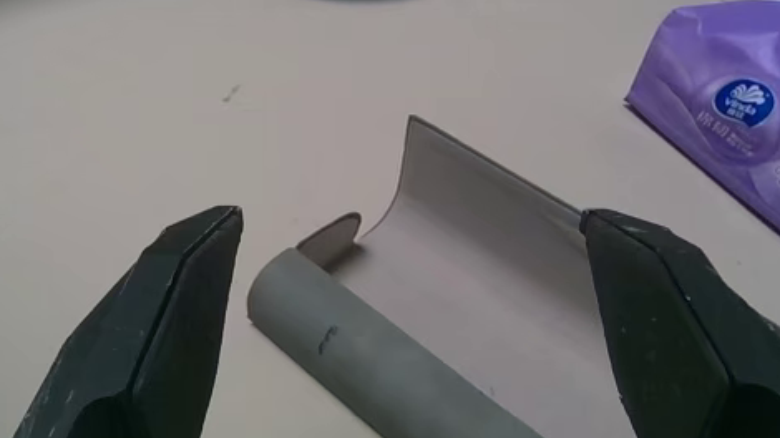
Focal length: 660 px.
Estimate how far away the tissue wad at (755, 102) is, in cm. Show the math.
Physical size ≈ 10.2 cm
Edges: (755, 0), (755, 209)
Size in pixels = 209 - 0 = 209 px
Depth = focal length · physical size / size in pixels = 660 · 10.2 / 209 = 32.2 cm
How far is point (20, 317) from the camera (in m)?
0.22
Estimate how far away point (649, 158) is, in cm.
33.2
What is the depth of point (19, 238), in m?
0.25
